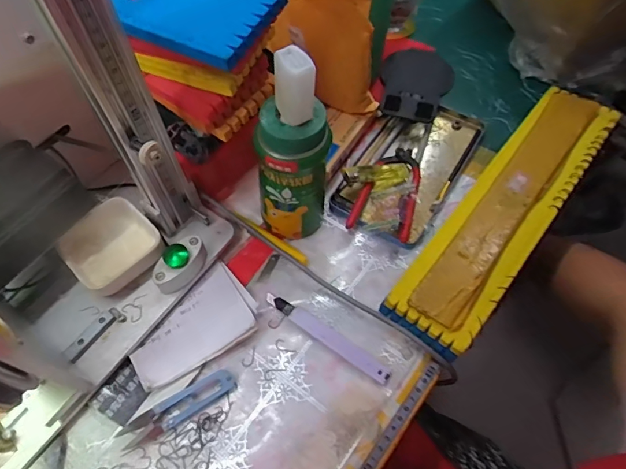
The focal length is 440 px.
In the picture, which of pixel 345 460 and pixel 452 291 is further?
pixel 452 291

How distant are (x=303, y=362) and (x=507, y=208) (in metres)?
0.246

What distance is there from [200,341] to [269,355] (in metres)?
0.065

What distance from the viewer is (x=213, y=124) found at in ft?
1.240

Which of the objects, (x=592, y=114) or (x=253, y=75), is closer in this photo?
(x=253, y=75)

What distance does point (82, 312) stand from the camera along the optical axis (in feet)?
1.398

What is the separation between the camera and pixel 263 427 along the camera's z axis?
37.4cm

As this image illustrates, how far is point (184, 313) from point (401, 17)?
461 mm

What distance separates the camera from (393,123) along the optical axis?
53.7 centimetres

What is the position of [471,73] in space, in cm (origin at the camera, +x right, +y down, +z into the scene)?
(19.9, -20.3, 57.3)

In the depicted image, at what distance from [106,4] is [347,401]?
13.65 inches

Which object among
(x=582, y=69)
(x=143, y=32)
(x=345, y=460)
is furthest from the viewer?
(x=582, y=69)

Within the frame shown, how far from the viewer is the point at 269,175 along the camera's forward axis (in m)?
0.390

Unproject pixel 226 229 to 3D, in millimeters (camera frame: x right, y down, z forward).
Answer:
(-89, -6, 451)

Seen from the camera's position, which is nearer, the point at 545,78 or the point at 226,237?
the point at 226,237

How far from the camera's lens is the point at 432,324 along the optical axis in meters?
0.398

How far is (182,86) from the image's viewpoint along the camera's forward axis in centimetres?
36.9

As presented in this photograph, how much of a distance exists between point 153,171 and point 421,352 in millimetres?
287

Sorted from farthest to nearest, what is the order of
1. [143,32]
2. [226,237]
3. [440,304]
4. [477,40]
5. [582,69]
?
[477,40], [582,69], [226,237], [440,304], [143,32]

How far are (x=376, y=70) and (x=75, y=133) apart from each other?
35.6 centimetres

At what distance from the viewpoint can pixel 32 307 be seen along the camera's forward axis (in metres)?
0.404

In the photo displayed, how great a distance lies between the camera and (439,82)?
545 mm

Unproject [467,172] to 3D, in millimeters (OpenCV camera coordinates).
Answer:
(171, -68, 506)
